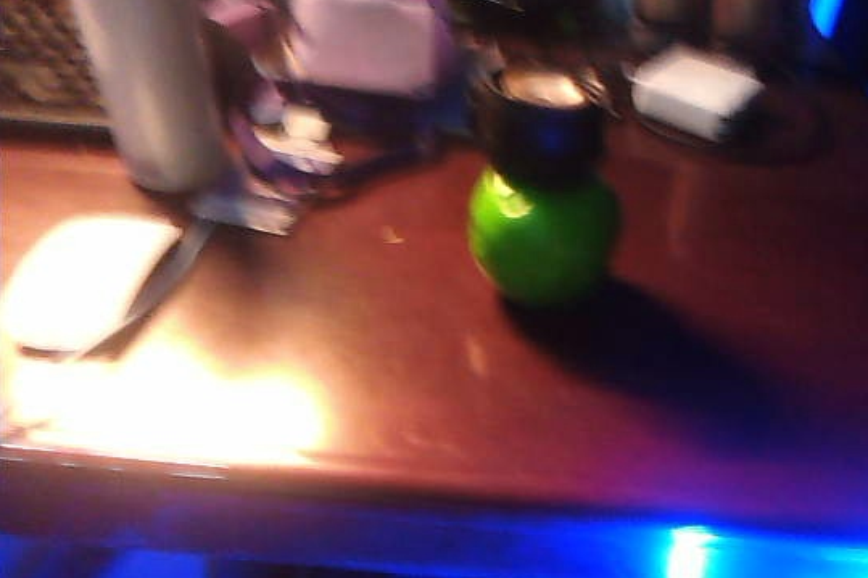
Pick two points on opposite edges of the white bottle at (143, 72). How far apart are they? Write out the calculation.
Real span: about 6.2 cm
Opposite edges: (100, 87), (203, 54)
Apparent span = sqrt((203 - 100)^2 + (87 - 54)^2) = 108 px
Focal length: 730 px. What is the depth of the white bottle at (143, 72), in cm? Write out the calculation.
Depth = focal length * real span / apparent span = 730 * 6.2 / 108 = 41.9 cm
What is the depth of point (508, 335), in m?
0.39
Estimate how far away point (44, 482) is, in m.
0.32
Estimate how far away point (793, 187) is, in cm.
52.9
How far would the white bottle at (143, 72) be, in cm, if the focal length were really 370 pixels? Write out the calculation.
Depth = focal length * real span / apparent span = 370 * 6.2 / 108 = 21.2 cm
